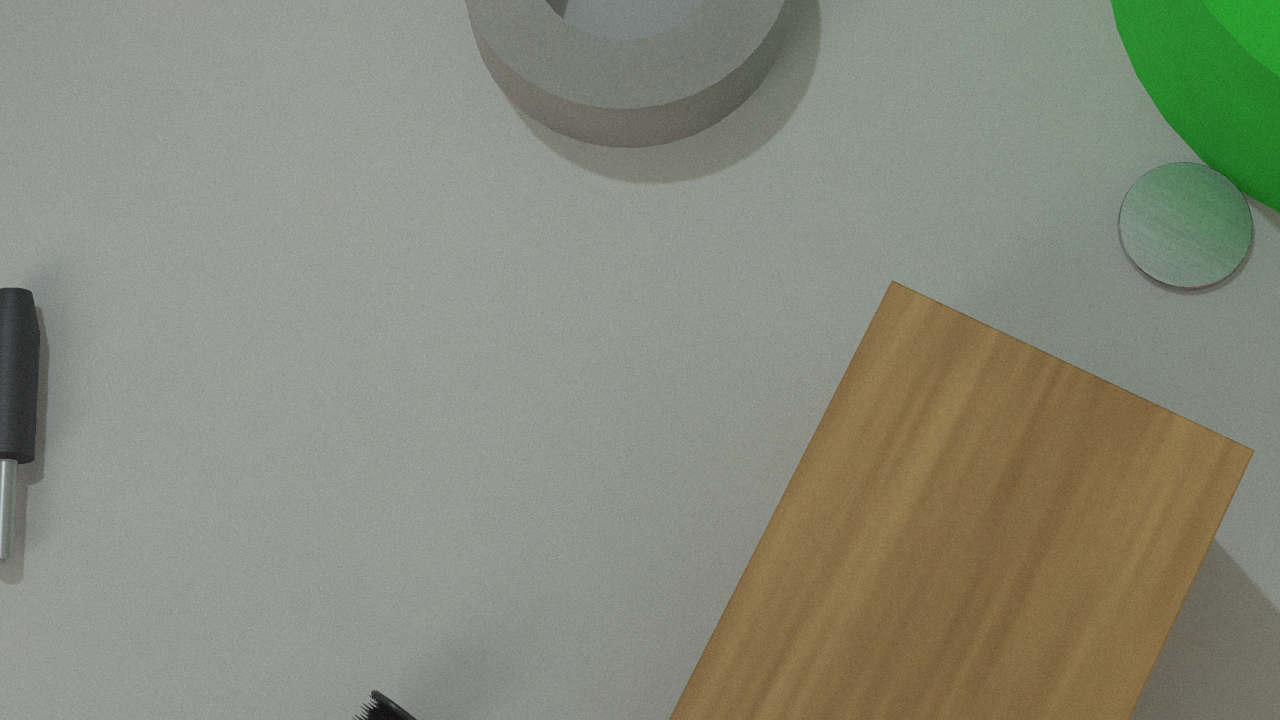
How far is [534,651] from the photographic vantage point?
1.512ft

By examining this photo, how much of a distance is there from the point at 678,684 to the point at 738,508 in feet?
0.102

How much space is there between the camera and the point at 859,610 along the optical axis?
409 mm

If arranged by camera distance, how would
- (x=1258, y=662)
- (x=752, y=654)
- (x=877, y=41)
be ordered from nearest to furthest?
(x=752, y=654) < (x=1258, y=662) < (x=877, y=41)

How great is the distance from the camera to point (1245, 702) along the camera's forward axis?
45.4 cm

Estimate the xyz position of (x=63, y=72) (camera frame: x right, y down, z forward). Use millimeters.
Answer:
(-101, -50, 492)

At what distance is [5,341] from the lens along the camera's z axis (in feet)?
1.539

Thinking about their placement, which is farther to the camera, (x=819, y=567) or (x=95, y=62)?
(x=95, y=62)

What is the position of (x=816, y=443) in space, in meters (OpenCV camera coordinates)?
(0.026, 0.012, 0.416)

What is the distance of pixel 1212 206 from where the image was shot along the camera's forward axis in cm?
47.5

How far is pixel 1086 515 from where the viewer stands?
1.351 feet

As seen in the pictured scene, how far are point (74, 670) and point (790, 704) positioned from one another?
0.421ft

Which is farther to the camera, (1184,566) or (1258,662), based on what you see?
(1258,662)

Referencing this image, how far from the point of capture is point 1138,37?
18.69 inches

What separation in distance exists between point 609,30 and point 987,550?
0.424 feet

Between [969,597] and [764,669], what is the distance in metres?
0.032

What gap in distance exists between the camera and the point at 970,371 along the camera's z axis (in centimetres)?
41.8
